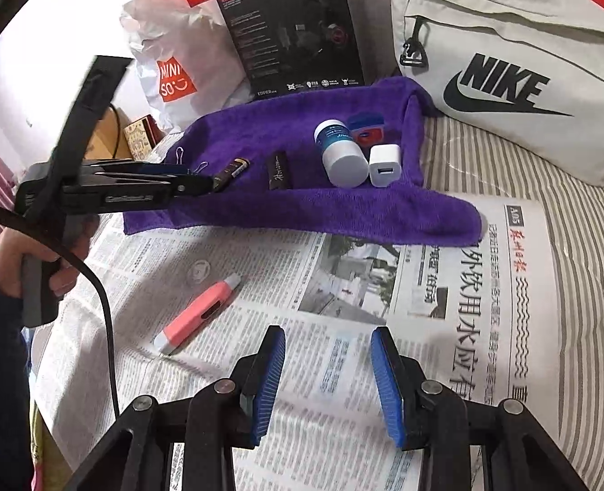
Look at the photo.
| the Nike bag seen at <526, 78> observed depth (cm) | 16 |
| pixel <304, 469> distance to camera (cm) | 12 |
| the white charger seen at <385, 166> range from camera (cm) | 21 |
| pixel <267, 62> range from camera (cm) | 40 |
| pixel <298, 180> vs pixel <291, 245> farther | pixel <298, 180> |
